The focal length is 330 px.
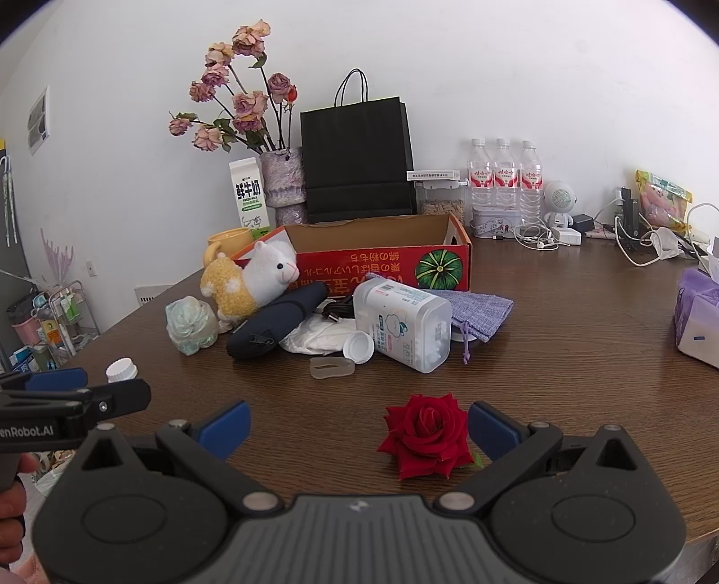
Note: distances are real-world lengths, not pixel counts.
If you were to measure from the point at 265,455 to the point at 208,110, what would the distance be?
1.057 m

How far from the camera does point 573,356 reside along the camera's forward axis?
0.912 ft

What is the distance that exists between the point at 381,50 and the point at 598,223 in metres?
0.713

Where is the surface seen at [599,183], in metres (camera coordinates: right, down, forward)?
(0.617, -0.364, 0.645)

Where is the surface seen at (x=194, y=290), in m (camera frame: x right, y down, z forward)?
(-0.318, -0.064, 0.581)

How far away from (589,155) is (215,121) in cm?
96.0

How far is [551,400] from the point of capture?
232mm

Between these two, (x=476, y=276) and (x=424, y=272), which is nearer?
(x=424, y=272)

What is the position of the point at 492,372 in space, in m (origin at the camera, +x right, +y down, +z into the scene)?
(0.115, 0.042, 0.277)

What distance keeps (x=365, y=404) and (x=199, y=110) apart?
1.074 meters

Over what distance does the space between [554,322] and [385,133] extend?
553 mm

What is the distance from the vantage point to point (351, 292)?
1.421ft

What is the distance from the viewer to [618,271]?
45.9 cm

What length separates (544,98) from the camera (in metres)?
0.590

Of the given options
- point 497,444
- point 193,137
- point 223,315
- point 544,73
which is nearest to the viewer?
point 497,444

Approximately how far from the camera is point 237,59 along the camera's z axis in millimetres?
713

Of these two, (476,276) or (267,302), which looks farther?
(476,276)

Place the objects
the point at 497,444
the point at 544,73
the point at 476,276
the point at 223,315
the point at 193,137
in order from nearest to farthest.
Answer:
the point at 497,444, the point at 223,315, the point at 476,276, the point at 544,73, the point at 193,137

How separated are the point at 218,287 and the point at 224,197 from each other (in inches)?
28.33

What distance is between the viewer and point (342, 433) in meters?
0.235

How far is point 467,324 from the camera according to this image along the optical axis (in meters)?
0.294

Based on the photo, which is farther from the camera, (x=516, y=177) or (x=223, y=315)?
(x=516, y=177)

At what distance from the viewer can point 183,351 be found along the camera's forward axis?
357mm
